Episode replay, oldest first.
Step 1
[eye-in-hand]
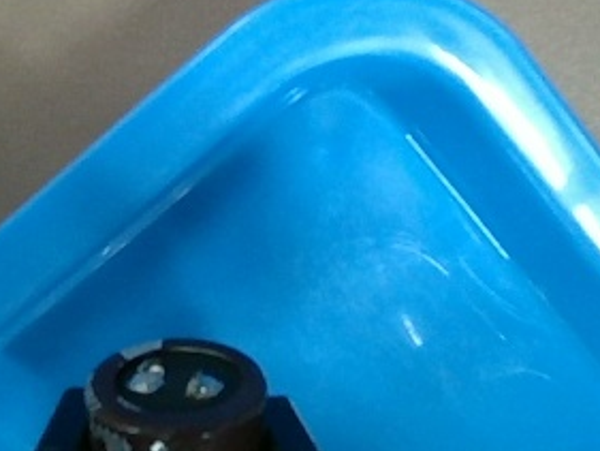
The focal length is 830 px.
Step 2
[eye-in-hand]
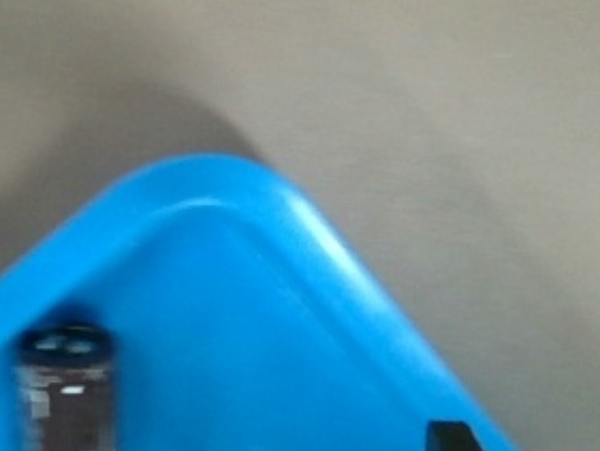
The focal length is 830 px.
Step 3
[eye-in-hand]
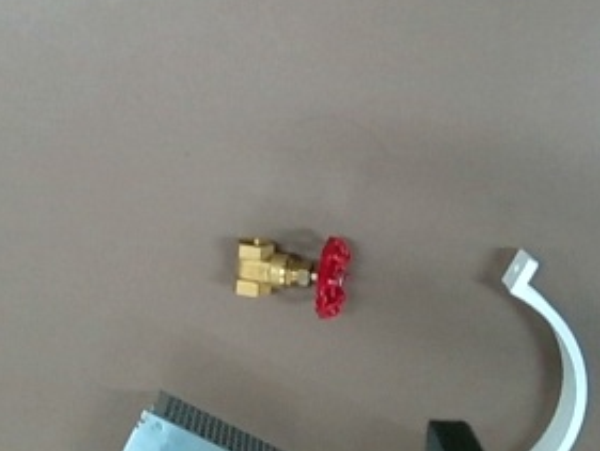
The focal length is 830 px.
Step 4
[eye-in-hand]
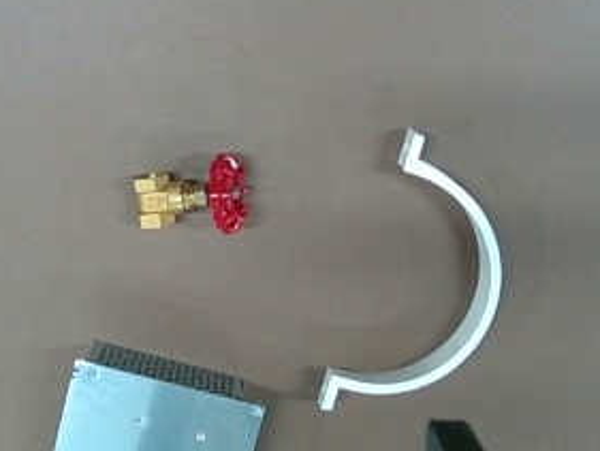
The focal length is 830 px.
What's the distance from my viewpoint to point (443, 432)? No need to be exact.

About 15 centimetres.

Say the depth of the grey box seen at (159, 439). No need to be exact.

Approximately 56 centimetres.

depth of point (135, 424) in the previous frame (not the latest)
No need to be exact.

Roughly 59 centimetres.

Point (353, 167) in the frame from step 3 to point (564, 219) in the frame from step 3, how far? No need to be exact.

Looks like 14 centimetres.

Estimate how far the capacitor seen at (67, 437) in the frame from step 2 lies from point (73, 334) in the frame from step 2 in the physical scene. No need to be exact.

Looks like 3 centimetres.

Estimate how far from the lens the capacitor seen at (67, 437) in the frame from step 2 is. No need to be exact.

Maybe 23 centimetres.

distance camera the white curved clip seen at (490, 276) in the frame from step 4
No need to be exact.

Depth: 57 centimetres.

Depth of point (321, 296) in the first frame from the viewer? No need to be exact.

About 19 centimetres.

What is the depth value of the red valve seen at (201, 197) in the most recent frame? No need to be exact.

That's 54 centimetres.

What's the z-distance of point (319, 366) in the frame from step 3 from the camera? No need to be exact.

Approximately 58 centimetres.

